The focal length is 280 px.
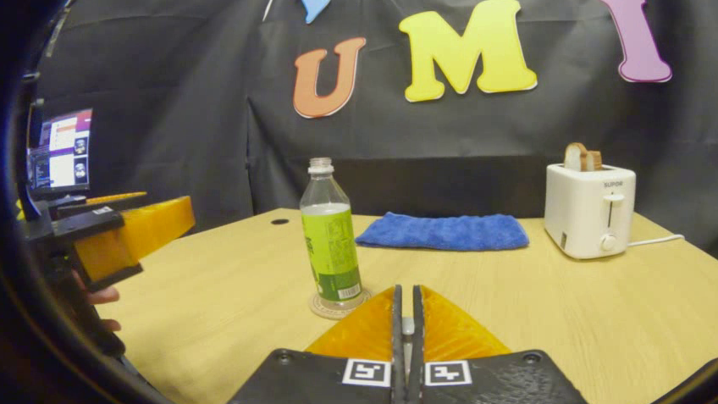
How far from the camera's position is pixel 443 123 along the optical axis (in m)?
0.649

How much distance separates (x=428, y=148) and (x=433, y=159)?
0.121ft

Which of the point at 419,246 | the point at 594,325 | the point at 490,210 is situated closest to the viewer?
the point at 594,325

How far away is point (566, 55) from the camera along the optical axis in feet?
1.308

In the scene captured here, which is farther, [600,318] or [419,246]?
[419,246]

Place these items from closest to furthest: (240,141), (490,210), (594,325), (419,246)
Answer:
(594,325) → (419,246) → (490,210) → (240,141)

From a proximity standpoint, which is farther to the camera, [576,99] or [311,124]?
[311,124]

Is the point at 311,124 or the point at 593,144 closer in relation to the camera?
the point at 593,144

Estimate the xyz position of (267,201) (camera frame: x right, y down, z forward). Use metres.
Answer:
(-0.399, 0.005, 1.123)

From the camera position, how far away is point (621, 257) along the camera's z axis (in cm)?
28.1

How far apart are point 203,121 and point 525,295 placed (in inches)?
48.82

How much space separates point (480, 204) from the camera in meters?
0.640

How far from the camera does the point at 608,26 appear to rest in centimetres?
28.0

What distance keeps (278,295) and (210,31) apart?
52.05 inches

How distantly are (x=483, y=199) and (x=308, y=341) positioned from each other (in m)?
0.556

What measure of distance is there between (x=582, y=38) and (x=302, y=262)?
2.778ft

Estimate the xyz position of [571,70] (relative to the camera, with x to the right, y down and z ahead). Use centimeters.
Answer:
(47.8, -33.6, 40.2)

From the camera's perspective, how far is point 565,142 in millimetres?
468

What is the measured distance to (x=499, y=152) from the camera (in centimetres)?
57.4

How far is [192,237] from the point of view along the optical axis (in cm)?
66.6

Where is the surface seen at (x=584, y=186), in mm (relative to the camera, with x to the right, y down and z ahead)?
(338, -15, 304)

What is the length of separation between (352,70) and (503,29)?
500 millimetres

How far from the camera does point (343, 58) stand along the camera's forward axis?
0.812 metres
